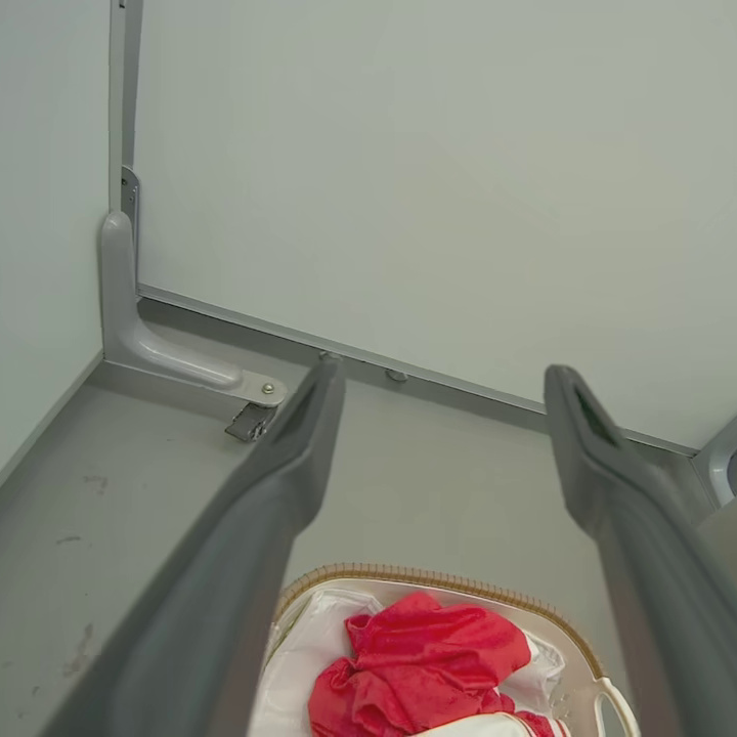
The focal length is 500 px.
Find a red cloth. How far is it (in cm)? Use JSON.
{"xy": [435, 658], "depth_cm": 39.7}
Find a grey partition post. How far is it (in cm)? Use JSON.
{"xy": [712, 679], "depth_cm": 5.2}
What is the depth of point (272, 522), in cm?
7.2
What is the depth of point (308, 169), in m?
0.575
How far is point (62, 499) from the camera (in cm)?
51.3
